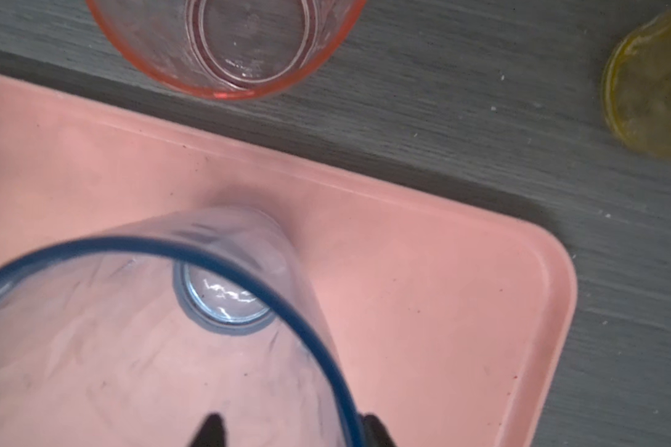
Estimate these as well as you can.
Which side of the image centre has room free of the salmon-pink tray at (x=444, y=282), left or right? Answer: left
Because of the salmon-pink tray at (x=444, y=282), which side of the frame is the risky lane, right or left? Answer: right
